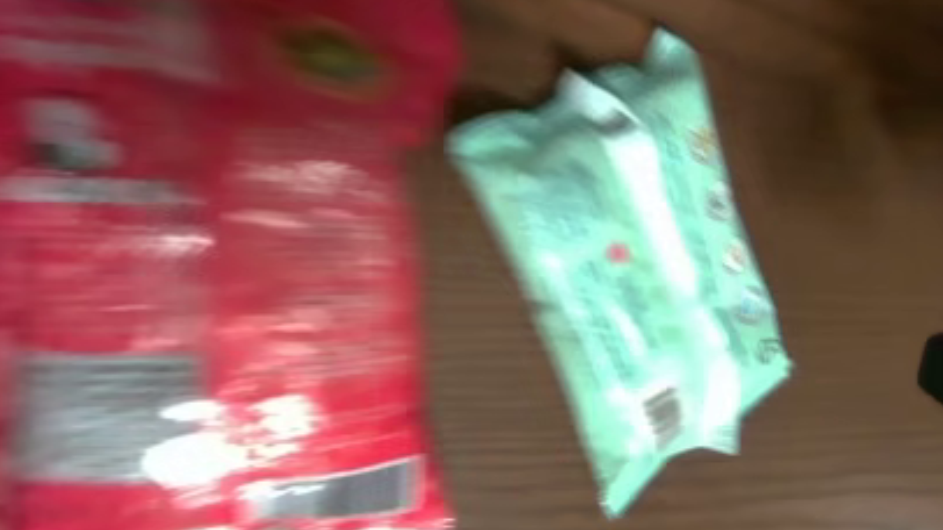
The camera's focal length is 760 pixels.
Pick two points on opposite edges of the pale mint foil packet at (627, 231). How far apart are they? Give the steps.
Physical span: about 13.4 cm
Endpoints: (562, 79), (721, 449)
Apparent span = sqrt((721 - 562)^2 + (449 - 79)^2) = 403 px
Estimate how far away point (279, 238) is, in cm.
17.0
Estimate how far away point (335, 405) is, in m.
0.18
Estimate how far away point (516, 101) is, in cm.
22.5
